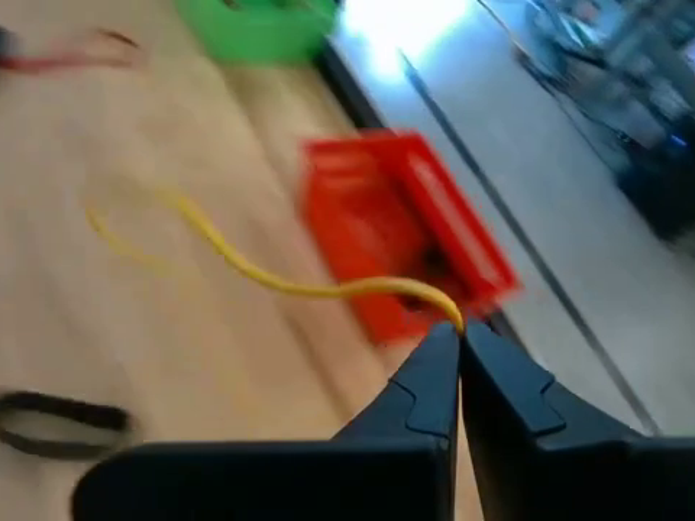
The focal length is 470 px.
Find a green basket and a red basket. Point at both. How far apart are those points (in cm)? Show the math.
Green basket: at (254, 31), depth ≈ 36.7 cm
Red basket: at (396, 225), depth ≈ 38.2 cm
Gap in the image plane ≈ 18.8 cm
Depth gap = 38.2 - 36.7 = 1.5 cm
Straight-line distance = √(gap in the image plane² + depth gap²) = √(18.8² + 1.5²) = 18.9 cm
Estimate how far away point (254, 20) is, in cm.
35.6
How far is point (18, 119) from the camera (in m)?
0.279
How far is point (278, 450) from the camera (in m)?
0.034
